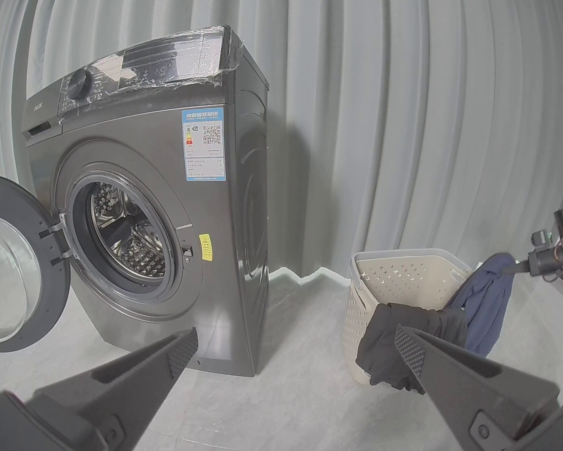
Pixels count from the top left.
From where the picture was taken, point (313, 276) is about 1.058 meters away.
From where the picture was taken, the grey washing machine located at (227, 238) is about 0.362 meters away.
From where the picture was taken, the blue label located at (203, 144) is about 0.298 meters away.
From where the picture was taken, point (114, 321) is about 0.523 meters away.
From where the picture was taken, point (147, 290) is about 0.465 meters away.
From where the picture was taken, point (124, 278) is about 0.504 meters away.
